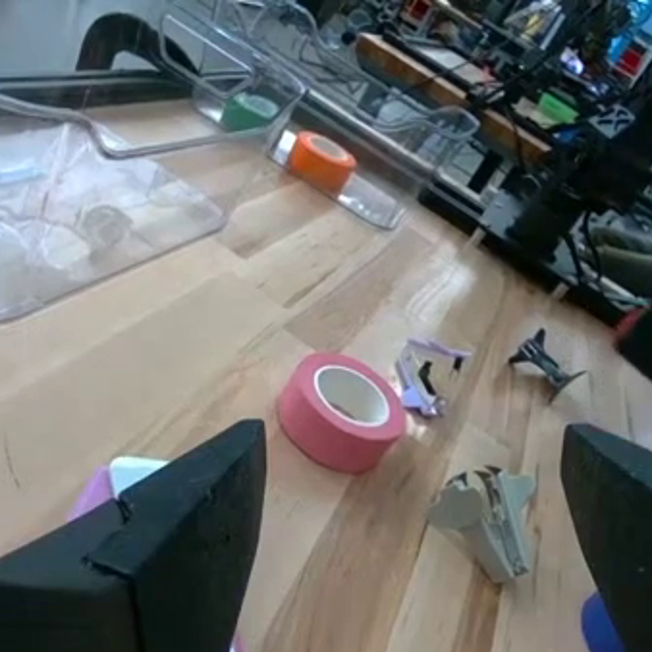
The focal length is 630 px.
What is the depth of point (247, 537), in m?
0.094
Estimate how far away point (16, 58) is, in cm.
47.3
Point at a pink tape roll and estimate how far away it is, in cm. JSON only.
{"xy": [342, 411], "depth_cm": 32.3}
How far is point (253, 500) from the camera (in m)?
0.096
